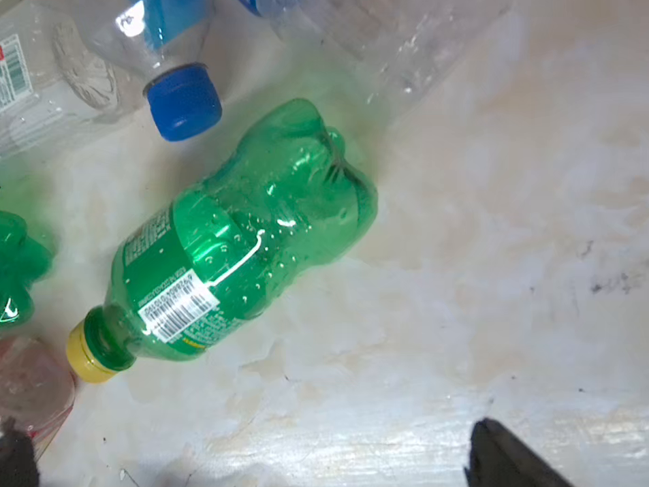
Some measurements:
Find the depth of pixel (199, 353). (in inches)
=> The depth is 7.8 in.
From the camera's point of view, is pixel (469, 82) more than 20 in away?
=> nope
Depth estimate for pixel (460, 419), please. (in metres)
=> Approximately 0.228 m.
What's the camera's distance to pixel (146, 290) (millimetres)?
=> 178 mm or so.
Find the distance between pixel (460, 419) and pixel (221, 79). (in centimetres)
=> Roughly 18.6 cm.
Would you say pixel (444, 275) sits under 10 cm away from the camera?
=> nope
